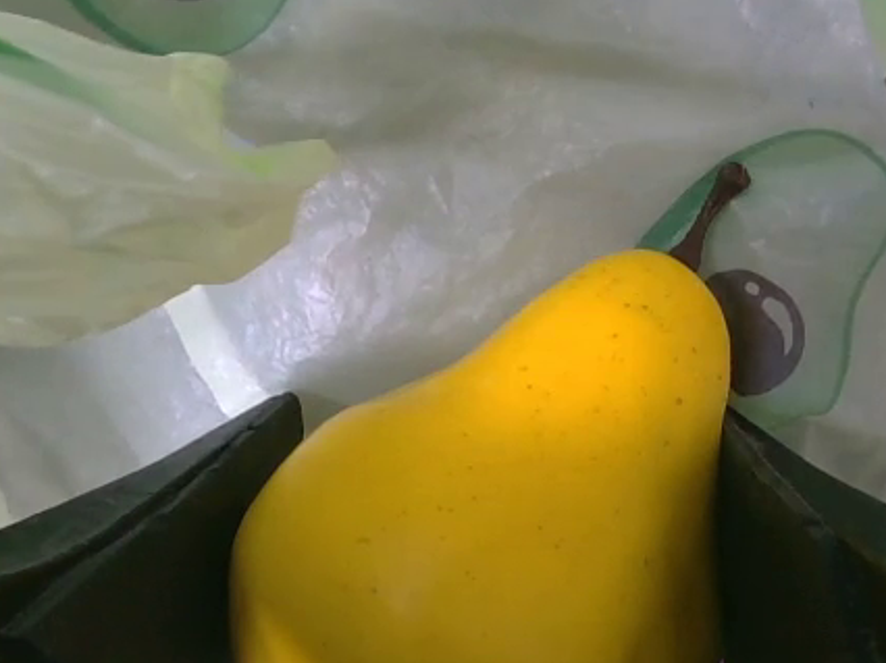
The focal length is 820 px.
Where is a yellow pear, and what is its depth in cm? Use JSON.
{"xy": [466, 551], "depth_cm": 9.6}
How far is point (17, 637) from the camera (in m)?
0.068
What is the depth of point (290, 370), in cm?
15.5
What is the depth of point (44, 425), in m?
0.170
